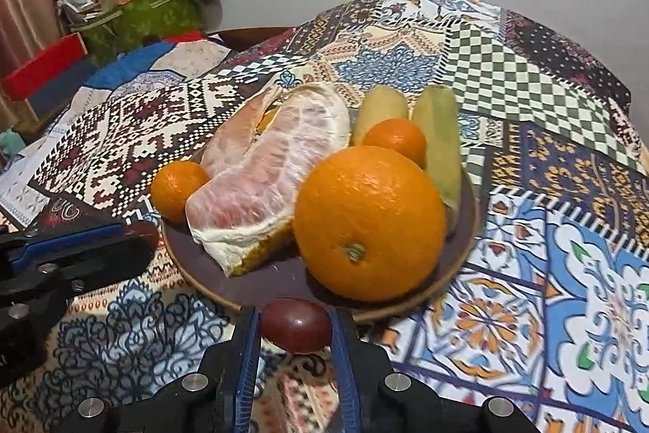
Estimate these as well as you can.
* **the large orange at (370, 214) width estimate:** 2.4 inches
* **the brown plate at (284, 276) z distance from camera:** 6.9 inches
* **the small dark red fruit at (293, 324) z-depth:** 4.5 inches
